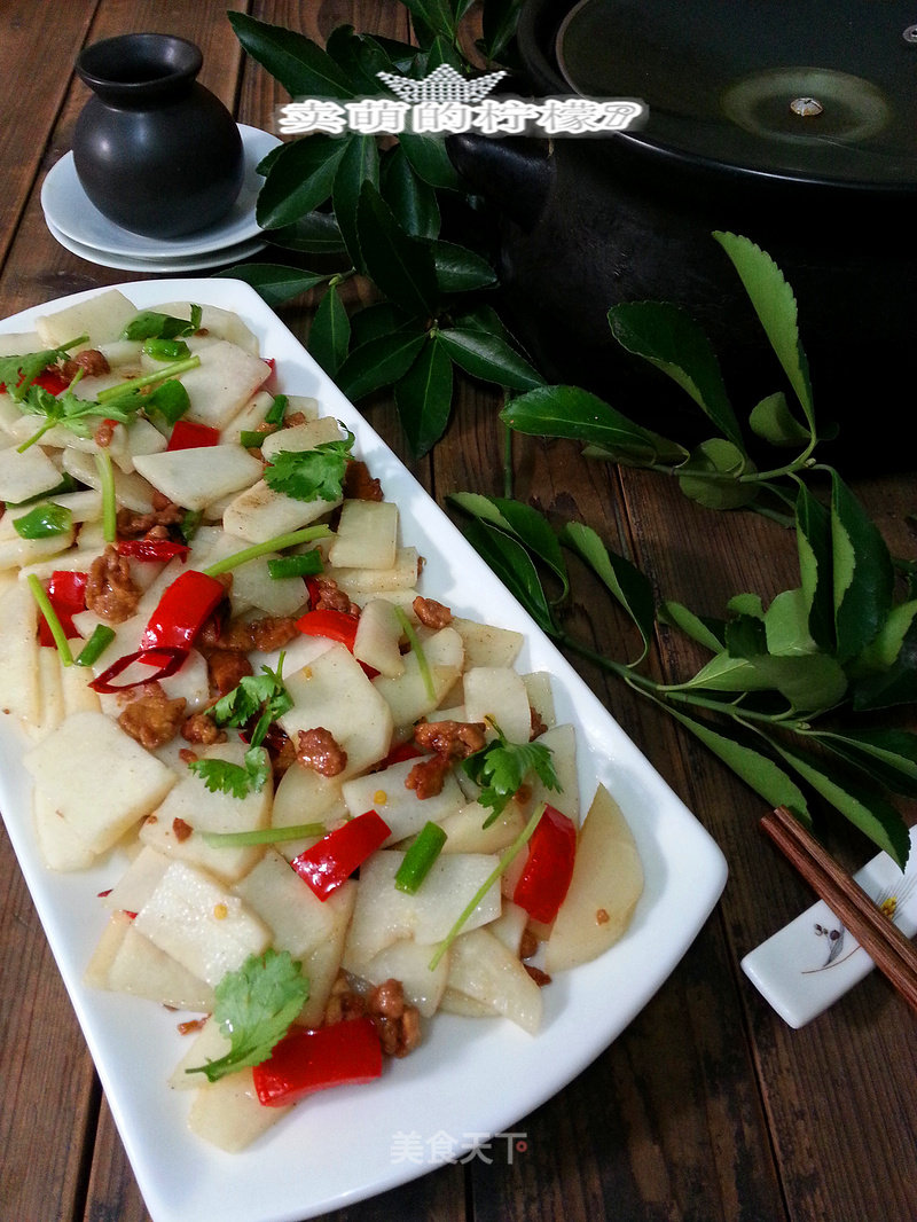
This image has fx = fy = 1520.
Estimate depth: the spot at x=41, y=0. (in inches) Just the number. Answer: 35.5
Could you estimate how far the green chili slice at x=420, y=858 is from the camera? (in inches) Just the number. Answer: 17.2
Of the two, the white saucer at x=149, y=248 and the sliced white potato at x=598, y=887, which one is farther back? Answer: white saucer
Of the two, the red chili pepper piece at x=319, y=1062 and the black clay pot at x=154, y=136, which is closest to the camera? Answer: red chili pepper piece
